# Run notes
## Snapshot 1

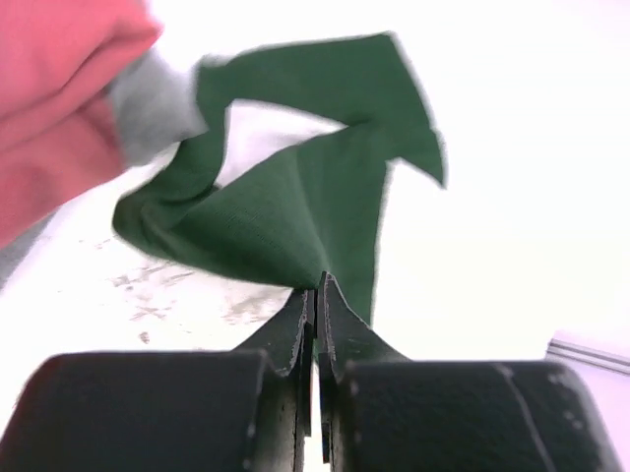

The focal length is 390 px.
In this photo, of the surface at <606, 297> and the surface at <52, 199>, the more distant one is the surface at <606, 297>.
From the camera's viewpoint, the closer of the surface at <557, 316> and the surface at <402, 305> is the surface at <402, 305>.
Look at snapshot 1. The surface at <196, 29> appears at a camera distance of 28.6 centimeters.
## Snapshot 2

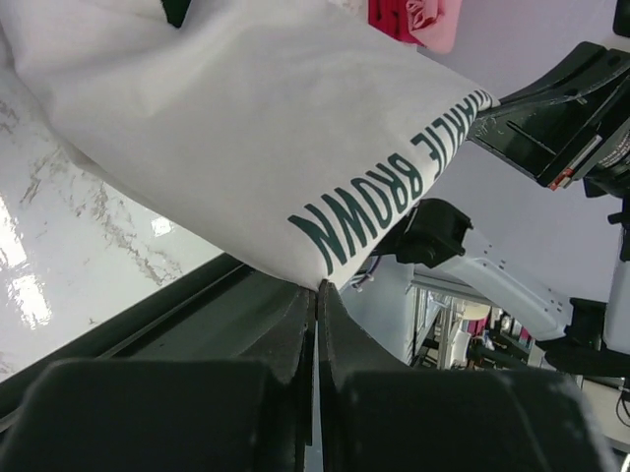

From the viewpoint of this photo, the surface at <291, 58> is 23.6 centimeters away.
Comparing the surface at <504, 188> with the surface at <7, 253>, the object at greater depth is the surface at <504, 188>.
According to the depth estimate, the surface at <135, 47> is 21.4 centimeters from the camera.
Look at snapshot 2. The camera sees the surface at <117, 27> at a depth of 21.6 centimeters.
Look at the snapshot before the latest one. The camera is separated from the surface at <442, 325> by 54.9 centimeters.
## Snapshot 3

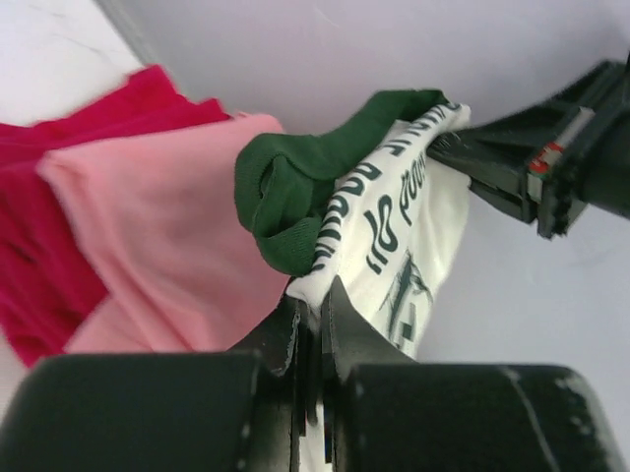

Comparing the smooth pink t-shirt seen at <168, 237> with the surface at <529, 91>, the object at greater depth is the surface at <529, 91>.
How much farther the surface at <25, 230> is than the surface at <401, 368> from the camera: 14.6 centimeters.
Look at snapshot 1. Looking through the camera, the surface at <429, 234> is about 51.1 centimeters away.
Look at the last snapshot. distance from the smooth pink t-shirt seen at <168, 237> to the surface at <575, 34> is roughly 31.3 centimeters
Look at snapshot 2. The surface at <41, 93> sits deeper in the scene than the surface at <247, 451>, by 15.0 centimeters.
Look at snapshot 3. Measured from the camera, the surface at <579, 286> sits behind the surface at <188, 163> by 13.7 centimeters.
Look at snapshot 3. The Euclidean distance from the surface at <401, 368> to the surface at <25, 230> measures 20.7 centimeters.
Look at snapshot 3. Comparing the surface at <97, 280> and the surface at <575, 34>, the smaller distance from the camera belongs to the surface at <97, 280>.
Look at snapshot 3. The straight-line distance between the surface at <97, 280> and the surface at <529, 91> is 33.0 centimeters.
